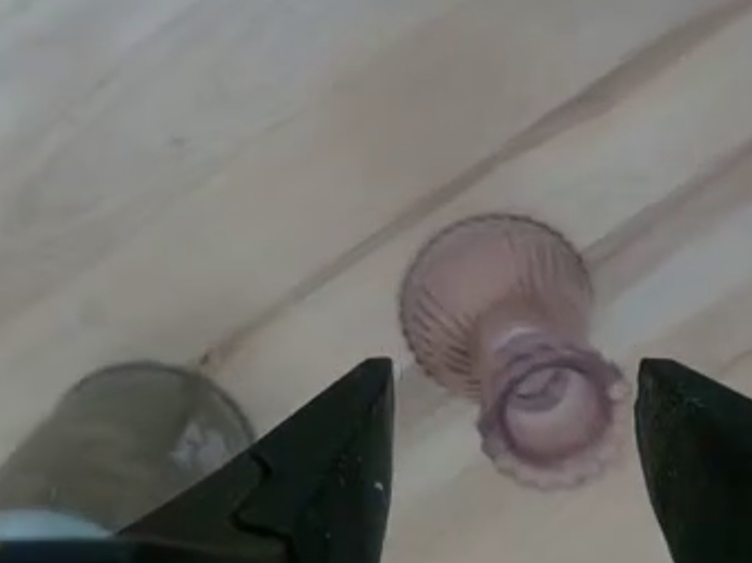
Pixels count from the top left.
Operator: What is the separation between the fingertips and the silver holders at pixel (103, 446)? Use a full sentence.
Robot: The separation between the fingertips and the silver holders at pixel (103, 446) measures 5.6 inches.
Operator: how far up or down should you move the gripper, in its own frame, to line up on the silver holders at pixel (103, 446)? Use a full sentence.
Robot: The up/down move of the end effector in its own frame that lines it up with the silver holders at pixel (103, 446) is 2.5 inches down.
